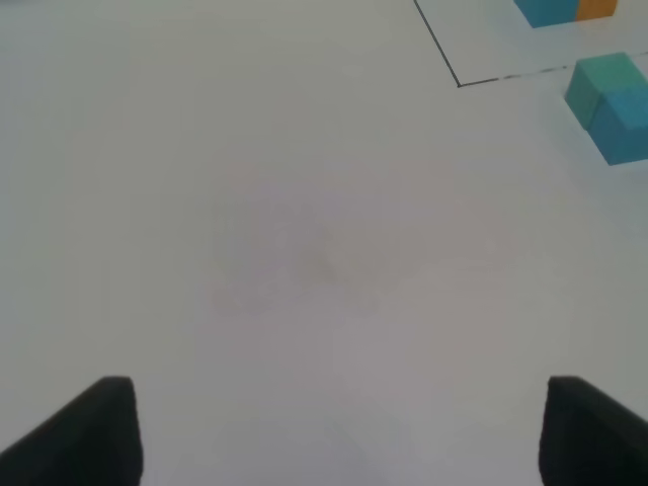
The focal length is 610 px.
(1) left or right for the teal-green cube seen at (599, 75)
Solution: Right
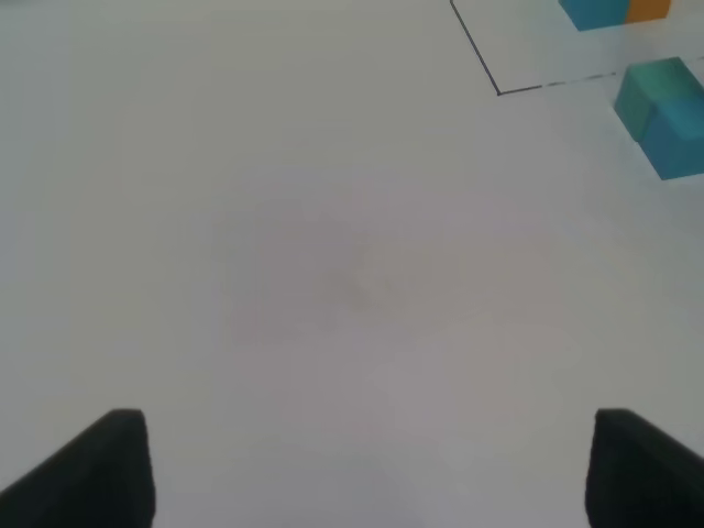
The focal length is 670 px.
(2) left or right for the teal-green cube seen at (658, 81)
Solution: Right
